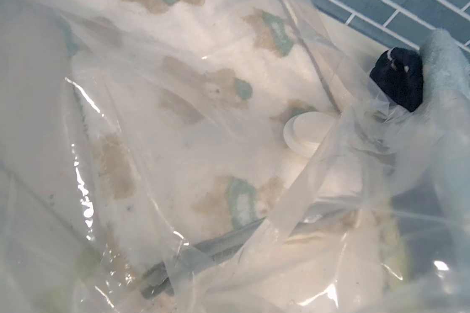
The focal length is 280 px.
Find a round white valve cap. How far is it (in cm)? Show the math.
Pixel: (308, 127)
Opposite edges: (291, 118), (322, 139)
Span in pixels = √((322 − 291)² + (139 − 118)²) = 37 px
Physical span ≈ 3.5 cm
Distance = focal length × physical span / span in pixels = 280 × 3.5 / 37 = 26.5 cm
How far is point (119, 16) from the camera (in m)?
0.259
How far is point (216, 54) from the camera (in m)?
0.270
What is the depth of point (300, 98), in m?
0.286
